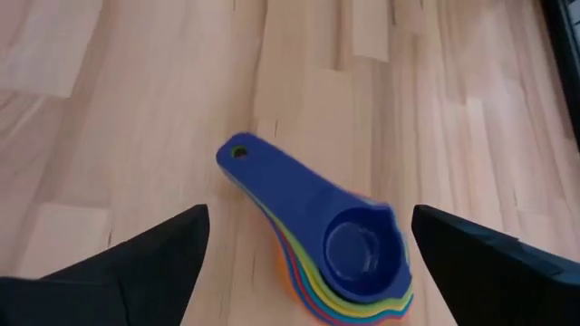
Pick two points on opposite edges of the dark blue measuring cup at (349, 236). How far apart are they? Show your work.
True span: about 12.1 cm
Edges: (263, 140), (403, 295)
Span in pixels = sqrt((403 - 263)^2 + (295 - 140)^2) = 209 px
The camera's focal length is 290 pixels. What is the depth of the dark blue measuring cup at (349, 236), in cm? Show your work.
Distance from the camera = focal length * true span / span in pixels = 290 * 12.1 / 209 = 16.8 cm
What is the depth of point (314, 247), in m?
0.160
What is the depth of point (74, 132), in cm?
21.1
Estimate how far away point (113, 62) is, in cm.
23.4
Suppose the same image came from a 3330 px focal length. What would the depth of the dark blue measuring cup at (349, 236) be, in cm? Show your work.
Distance from the camera = focal length * true span / span in pixels = 3330 * 12.1 / 209 = 192.8 cm
